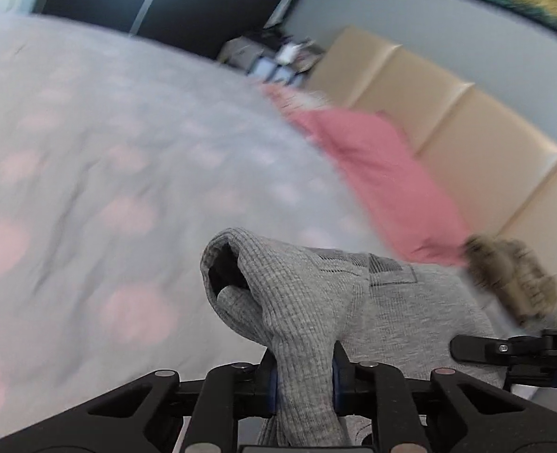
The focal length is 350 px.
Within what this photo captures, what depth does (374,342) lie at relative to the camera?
0.157 metres

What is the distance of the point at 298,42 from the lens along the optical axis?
2243mm

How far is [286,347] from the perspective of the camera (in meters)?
0.106

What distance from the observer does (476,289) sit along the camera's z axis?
52.0 centimetres

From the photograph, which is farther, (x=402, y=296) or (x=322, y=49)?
(x=322, y=49)

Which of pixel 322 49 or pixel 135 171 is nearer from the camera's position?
pixel 135 171

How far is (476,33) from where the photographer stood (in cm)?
119.5

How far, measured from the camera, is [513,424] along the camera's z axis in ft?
0.174

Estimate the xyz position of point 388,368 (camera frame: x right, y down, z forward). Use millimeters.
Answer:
(31, 40, 91)

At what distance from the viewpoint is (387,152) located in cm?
111.7

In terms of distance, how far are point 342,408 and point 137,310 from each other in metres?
0.287

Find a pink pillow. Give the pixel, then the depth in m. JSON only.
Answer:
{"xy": [376, 172], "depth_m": 1.037}

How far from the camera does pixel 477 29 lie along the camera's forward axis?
3.912ft

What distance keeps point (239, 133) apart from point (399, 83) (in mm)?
895

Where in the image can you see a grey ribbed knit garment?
(305,291)

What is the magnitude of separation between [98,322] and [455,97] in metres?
1.372

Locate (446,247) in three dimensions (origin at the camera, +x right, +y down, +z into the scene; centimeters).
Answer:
(46.6, 5.0, 90.0)

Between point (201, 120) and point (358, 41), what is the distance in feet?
4.082

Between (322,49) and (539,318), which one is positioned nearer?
(539,318)

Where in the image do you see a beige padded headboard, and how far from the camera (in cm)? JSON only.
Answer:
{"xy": [493, 139], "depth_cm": 104.7}
